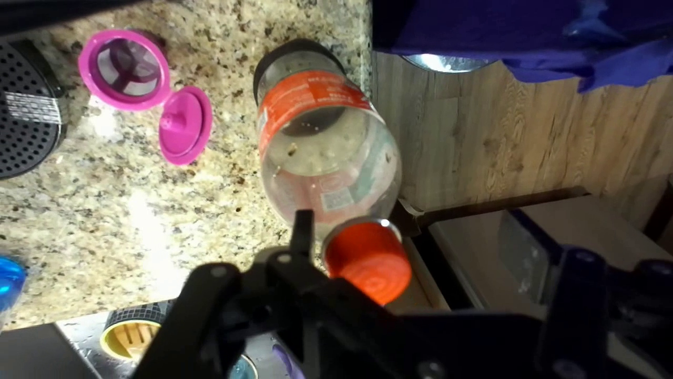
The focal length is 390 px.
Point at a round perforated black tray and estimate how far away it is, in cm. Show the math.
Location: (31, 124)
Opposite edges: (32, 45), (32, 168)
Size in the image = 168 - 45 = 123 px
Real size ≈ 8.8 cm
Distance = focal length * real size / size in the image = 390 * 8.8 / 123 = 27.9 cm
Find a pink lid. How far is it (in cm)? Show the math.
Location: (185, 122)
Opposite edges: (176, 164), (193, 87)
Size in the image = sqrt((193 - 176)^2 + (164 - 87)^2) = 79 px
Real size ≈ 5.2 cm
Distance = focal length * real size / size in the image = 390 * 5.2 / 79 = 25.7 cm
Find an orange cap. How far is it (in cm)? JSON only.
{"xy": [365, 256], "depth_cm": 14.5}
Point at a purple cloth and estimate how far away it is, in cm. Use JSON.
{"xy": [594, 40], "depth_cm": 17.3}
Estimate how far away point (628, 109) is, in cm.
163.5
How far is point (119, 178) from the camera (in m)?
0.342
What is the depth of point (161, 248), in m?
0.395
